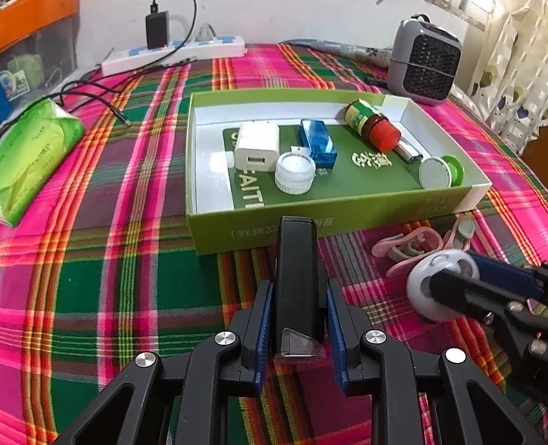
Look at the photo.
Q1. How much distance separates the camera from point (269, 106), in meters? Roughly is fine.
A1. Approximately 0.24 meters.

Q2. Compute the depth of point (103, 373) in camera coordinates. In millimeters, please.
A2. Approximately 102 millimeters.

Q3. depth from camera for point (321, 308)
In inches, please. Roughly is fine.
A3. Approximately 4 inches.

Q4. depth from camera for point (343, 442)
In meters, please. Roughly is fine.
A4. Approximately 0.09 meters.

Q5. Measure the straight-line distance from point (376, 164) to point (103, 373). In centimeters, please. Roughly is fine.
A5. Approximately 25 centimeters.

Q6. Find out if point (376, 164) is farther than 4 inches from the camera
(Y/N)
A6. Y.

